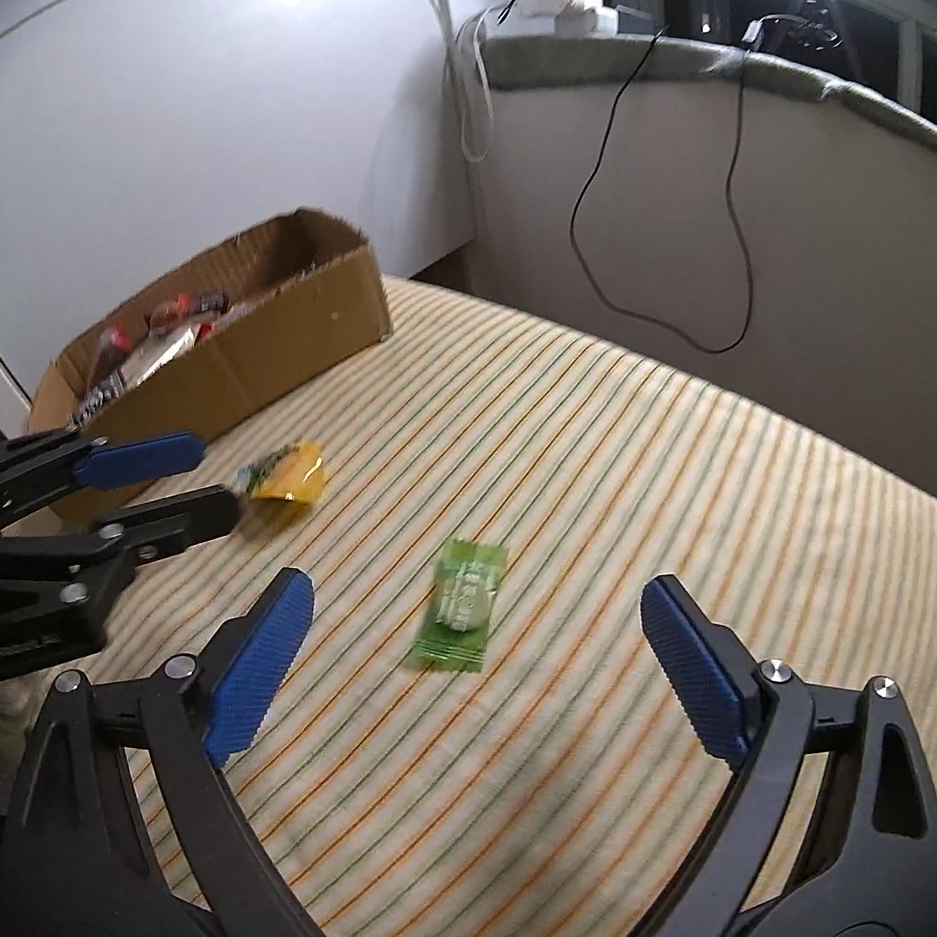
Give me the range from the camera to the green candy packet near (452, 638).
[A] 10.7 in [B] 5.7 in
B

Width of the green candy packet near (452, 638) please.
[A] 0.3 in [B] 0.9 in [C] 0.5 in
B

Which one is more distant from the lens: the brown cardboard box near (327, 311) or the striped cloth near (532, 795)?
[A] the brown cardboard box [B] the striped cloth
A

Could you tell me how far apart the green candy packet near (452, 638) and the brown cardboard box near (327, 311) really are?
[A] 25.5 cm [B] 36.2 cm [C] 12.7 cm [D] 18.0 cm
D

